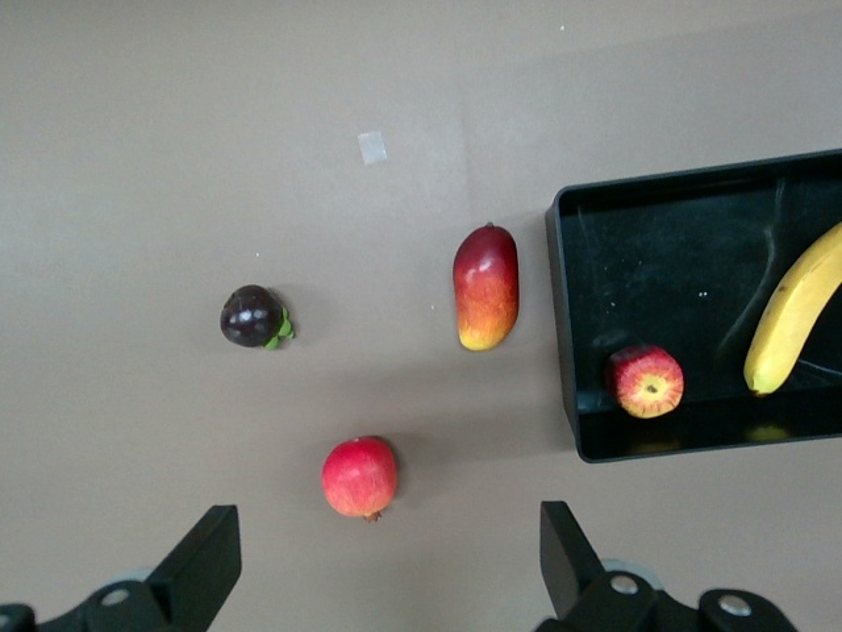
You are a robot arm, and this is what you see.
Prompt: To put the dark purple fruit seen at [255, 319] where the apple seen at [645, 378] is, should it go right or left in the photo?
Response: right

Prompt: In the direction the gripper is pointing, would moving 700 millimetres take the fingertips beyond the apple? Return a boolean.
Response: true

